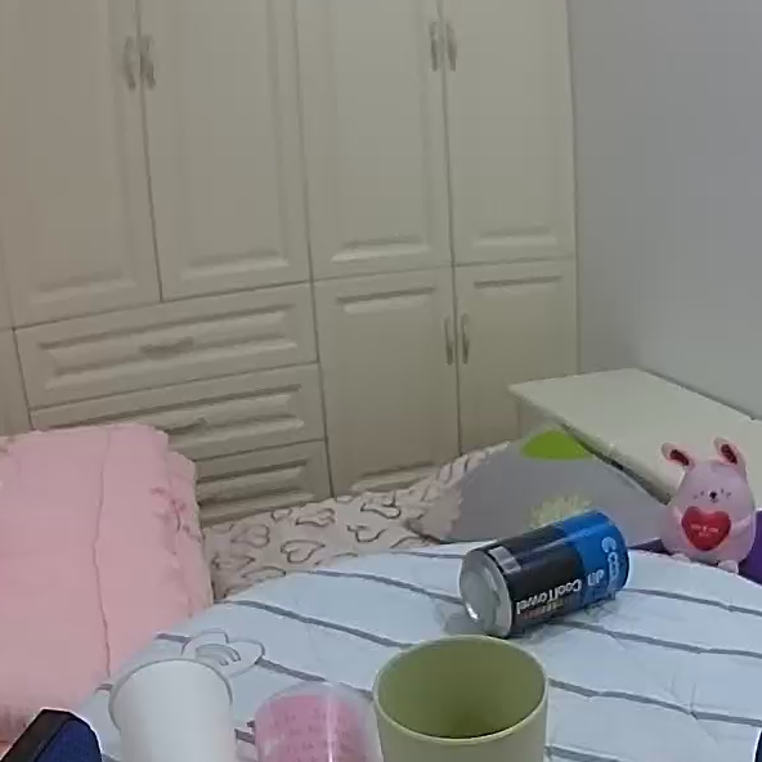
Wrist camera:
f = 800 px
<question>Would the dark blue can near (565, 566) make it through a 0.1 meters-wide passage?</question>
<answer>yes</answer>
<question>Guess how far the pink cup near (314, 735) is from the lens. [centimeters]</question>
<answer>Measured from the camera, the pink cup near (314, 735) is 37.8 centimeters away.</answer>
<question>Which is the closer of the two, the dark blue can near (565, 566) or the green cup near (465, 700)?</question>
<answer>Of the dark blue can near (565, 566) and the green cup near (465, 700), the camera is closer to the green cup.</answer>
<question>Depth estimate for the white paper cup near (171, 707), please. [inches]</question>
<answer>The white paper cup near (171, 707) is at a depth of 15.4 inches.</answer>
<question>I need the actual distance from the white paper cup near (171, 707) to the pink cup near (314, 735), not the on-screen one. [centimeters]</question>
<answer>In the real scene, the white paper cup near (171, 707) and the pink cup near (314, 735) are separated by 7.9 centimeters, point to point.</answer>
